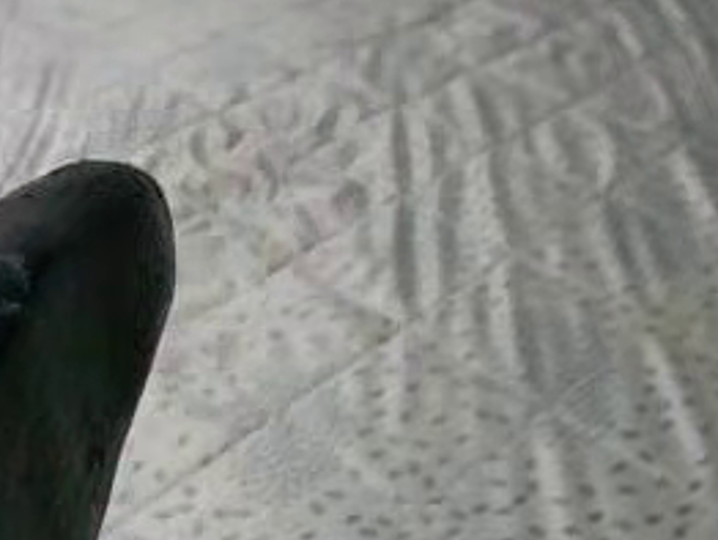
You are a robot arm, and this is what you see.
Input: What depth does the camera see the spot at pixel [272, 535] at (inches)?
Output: 21.2 inches
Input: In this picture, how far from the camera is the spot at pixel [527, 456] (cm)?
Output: 56.8 centimeters
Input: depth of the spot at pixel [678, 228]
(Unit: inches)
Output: 28.0 inches
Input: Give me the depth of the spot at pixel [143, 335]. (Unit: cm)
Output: 10.2 centimeters
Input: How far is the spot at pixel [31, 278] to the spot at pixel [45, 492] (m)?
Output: 0.015 meters
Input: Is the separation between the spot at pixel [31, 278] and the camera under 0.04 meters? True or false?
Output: false
